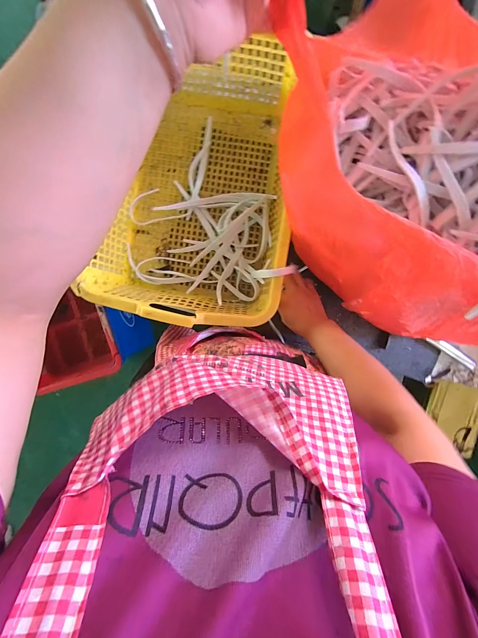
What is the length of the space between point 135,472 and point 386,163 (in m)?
0.457

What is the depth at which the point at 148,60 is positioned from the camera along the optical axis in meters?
0.147

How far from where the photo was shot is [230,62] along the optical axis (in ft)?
1.567

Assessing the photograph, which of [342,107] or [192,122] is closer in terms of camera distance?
[342,107]

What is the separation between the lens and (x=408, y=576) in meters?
0.143

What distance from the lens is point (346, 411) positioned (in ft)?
0.757

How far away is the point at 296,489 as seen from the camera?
0.168 metres

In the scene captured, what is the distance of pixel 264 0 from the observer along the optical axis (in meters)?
0.177

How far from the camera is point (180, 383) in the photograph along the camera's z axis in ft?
0.654

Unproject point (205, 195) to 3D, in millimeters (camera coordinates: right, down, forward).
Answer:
(-71, -260, 559)

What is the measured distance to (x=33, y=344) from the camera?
0.616ft

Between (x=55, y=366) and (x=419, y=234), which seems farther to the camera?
(x=55, y=366)

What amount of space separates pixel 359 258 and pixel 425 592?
12.31 inches

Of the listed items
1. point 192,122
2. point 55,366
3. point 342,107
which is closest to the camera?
point 342,107

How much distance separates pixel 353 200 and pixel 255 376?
218mm

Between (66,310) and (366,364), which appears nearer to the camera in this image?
(366,364)

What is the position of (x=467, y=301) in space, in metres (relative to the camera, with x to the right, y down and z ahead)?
(0.314, -0.024, 0.363)

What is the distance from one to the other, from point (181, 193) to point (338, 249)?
0.358m

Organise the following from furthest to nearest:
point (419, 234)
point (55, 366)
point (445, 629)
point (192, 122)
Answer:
point (55, 366), point (192, 122), point (419, 234), point (445, 629)

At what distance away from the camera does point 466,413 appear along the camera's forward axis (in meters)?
1.053

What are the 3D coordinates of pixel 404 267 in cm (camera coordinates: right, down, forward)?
(19.9, -6.2, 31.6)

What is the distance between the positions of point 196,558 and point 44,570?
0.072 meters

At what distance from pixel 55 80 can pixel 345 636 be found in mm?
313
